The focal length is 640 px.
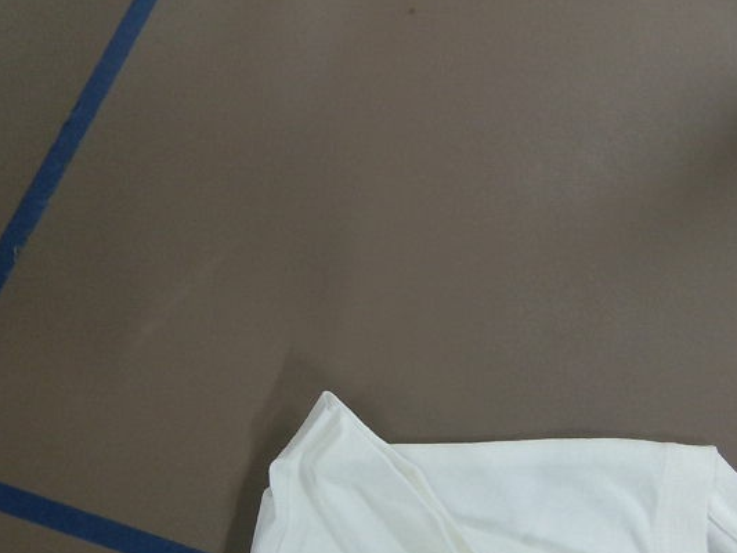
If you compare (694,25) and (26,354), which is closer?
(26,354)

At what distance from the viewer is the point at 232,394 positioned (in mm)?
272

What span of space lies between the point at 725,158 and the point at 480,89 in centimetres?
14.5

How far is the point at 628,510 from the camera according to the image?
29.1 centimetres

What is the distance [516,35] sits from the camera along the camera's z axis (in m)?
0.35

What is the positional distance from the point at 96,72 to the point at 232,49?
0.06m

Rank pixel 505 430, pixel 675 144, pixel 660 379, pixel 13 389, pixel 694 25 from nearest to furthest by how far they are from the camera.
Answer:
pixel 13 389
pixel 505 430
pixel 660 379
pixel 675 144
pixel 694 25

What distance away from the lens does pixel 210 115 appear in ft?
0.99

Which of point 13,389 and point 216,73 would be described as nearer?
point 13,389

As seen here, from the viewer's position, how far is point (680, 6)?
37.9 centimetres

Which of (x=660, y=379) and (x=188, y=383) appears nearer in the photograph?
(x=188, y=383)

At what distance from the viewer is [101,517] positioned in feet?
0.82

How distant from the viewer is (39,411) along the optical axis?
0.26m

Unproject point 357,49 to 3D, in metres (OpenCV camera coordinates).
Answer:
(-0.006, -0.114, 0.327)

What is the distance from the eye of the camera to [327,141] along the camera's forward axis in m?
0.31

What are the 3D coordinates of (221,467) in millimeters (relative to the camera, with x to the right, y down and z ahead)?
(-61, 79, 264)

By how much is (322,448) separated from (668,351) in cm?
17.9

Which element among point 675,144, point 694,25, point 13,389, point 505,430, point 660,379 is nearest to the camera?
point 13,389

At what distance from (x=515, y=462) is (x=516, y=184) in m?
0.14

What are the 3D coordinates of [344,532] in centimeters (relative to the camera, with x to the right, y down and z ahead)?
(-1.0, 10.5, 26.0)

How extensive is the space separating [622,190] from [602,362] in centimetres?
9.4

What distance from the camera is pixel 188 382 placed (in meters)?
0.27

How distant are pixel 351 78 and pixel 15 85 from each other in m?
0.15
